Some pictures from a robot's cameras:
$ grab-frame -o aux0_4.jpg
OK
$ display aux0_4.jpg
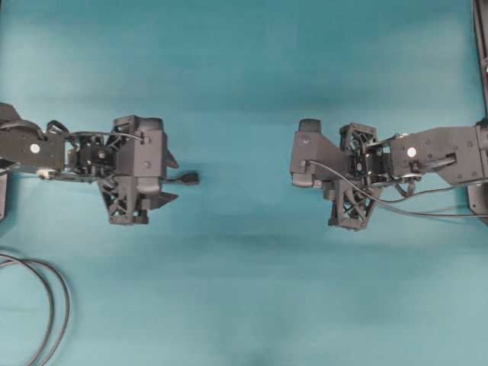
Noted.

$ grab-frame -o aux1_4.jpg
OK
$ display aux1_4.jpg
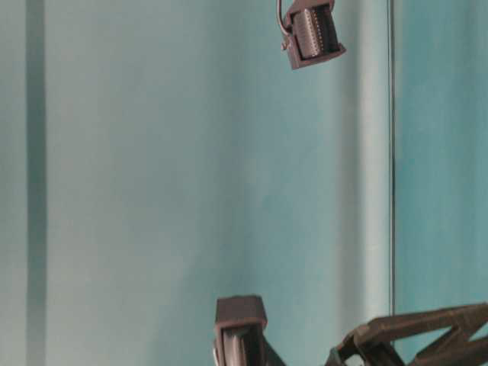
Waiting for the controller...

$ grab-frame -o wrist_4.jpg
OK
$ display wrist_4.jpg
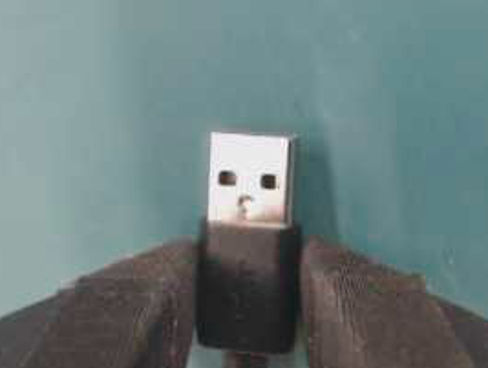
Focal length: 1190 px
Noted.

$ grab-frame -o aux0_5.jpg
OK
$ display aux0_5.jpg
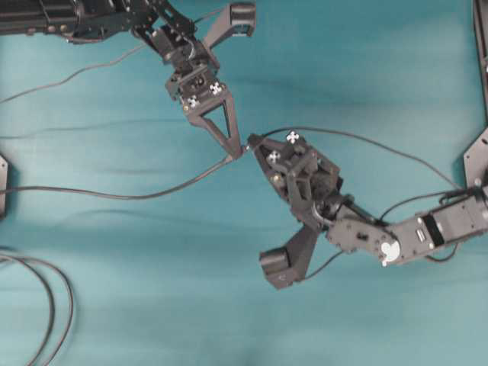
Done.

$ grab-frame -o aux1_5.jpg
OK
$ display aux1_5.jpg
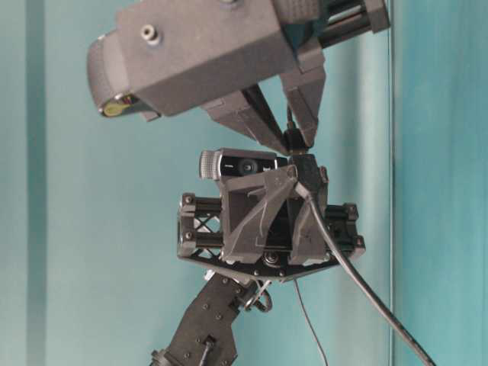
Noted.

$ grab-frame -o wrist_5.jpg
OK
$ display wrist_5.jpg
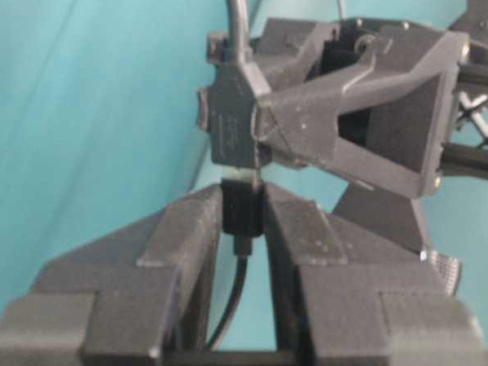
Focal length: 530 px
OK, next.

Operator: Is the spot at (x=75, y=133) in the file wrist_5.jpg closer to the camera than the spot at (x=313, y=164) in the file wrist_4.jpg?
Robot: Nope.
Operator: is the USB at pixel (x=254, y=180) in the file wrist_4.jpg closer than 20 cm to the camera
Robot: Yep.
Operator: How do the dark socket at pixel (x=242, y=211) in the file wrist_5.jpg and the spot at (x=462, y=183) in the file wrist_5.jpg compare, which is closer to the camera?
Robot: The dark socket at pixel (x=242, y=211) in the file wrist_5.jpg.
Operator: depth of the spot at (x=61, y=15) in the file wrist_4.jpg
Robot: Roughly 15.9 cm.
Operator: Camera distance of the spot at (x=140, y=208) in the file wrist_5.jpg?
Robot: Roughly 35.1 cm.
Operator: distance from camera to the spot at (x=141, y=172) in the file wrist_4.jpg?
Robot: Roughly 16.2 cm.
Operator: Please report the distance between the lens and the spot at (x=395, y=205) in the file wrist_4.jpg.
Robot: Roughly 16.1 cm.
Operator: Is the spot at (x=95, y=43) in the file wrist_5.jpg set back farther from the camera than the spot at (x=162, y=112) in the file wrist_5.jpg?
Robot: Nope.
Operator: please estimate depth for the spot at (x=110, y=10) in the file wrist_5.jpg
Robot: Roughly 25.6 cm.
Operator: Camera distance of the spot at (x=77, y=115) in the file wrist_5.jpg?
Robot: Roughly 27.5 cm.
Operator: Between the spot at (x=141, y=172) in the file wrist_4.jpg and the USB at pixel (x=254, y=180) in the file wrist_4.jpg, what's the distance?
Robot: Roughly 1.6 cm.
